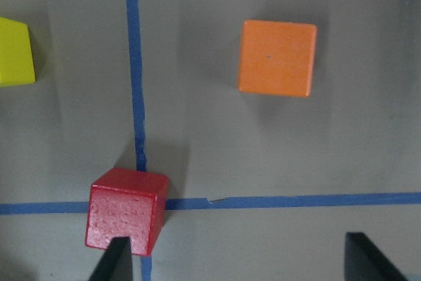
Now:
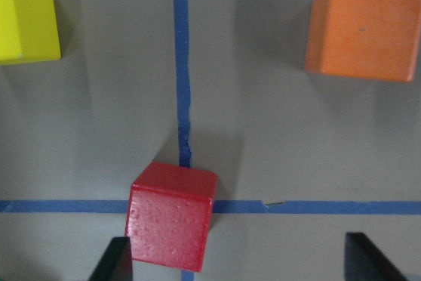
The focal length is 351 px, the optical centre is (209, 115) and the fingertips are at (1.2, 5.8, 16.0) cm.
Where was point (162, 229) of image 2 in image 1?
[117, 221]
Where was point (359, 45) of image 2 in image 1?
[266, 69]
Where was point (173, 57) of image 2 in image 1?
[129, 80]
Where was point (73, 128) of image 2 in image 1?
[46, 141]
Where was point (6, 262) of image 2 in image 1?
out of view
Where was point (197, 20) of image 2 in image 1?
[148, 49]
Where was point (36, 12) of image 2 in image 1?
[13, 45]
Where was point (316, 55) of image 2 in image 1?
[238, 77]
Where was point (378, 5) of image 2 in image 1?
[279, 38]
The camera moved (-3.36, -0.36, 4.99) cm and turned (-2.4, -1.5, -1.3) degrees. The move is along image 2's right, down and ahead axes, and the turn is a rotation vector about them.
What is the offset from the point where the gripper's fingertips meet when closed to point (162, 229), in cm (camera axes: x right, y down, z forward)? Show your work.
Same point in image 1: (117, 221)
Lens distortion: small
With the camera's turn undone = (117, 221) rotated by (2.4, 1.5, 1.3) degrees = (126, 203)
Disparity in x = 126 - 162 = -36 px
Pixels from centre = 126 - 209 = -83 px
Depth = (focal length × move right - pixels from centre × move ahead) / disparity = (351 × (-3.36) - (-83) × 4.99) / (-36) = (-1179.36 - (-414.17)) / (-36) = -765.19 / (-36) = 21.3 cm
Right of the camera = (x - centre x) × depth / focal length = (162 - 209) × 21.3 / 351 = -2.9 cm
Down from the camera = (y - centre y) × depth / focal length = (229 - 115) × 21.3 / 351 = 6.9 cm
Offset = (right, down, depth) - fingertips = (-2.9, 6.9, 21.3) - (1.2, 5.8, 16.0) = (-4.1, 1.1, 5.3) cm
Is that point where the fingertips would close? no
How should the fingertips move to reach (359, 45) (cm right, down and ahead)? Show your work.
Same point in image 1: (266, 69)
Lens distortion: small
With the camera's turn undone = (266, 69) rotated by (2.4, 1.5, 1.3) degrees = (277, 55)
Disparity in x = 277 - 359 = -82 px
Pixels from centre = 277 - 209 = 68 px
Depth = (focal length × move right - pixels from centre × move ahead) / disparity = (351 × (-3.36) - 68 × 4.99) / (-82) = (-1179.36 - 339.32) / (-82) = -1518.68 / (-82) = 18.5 cm
Right of the camera = (x - centre x) × depth / focal length = (359 - 209) × 18.5 / 351 = 7.9 cm
Down from the camera = (y - centre y) × depth / focal length = (45 - 115) × 18.5 / 351 = -3.7 cm
Offset = (right, down, depth) - fingertips = (7.9, -3.7, 18.5) - (1.2, 5.8, 16.0) = (6.7, -9.5, 2.5) cm
Is that point where the fingertips would close? no
